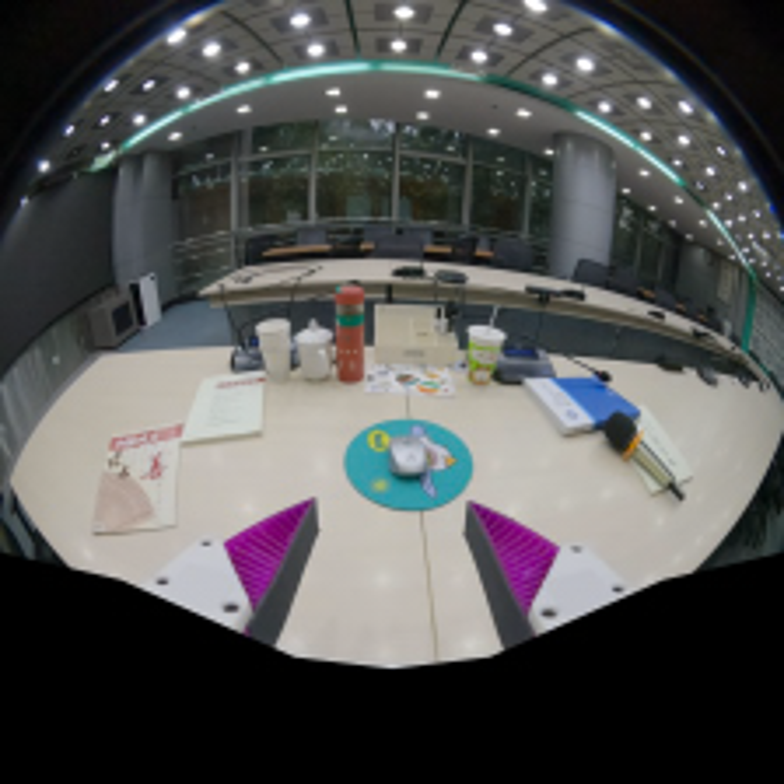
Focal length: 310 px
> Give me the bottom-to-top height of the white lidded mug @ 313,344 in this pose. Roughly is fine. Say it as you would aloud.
five inches
